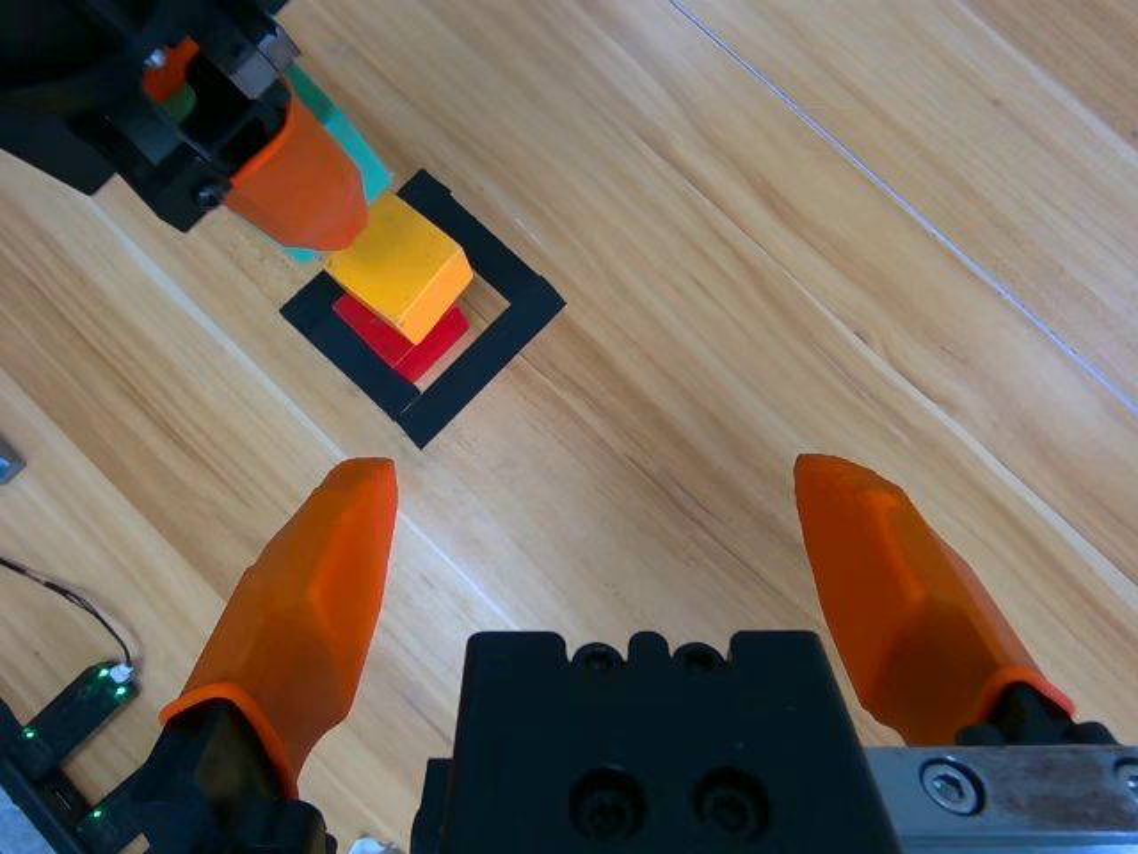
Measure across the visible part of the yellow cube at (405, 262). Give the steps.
Actual size ≈ 4.1 cm
Edges: (369, 308), (435, 226)
Size in the image = sqrt((435 - 369)^2 + (308 - 226)^2) = 105 px
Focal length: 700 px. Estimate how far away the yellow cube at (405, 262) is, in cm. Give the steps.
Distance = focal length * actual size / size in the image = 700 * 4.1 / 105 = 27.3 cm
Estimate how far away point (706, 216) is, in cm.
35.0
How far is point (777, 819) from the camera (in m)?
0.063
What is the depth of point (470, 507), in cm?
33.9
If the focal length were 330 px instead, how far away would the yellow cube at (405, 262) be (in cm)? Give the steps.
Distance = focal length * actual size / size in the image = 330 * 4.1 / 105 = 12.9 cm
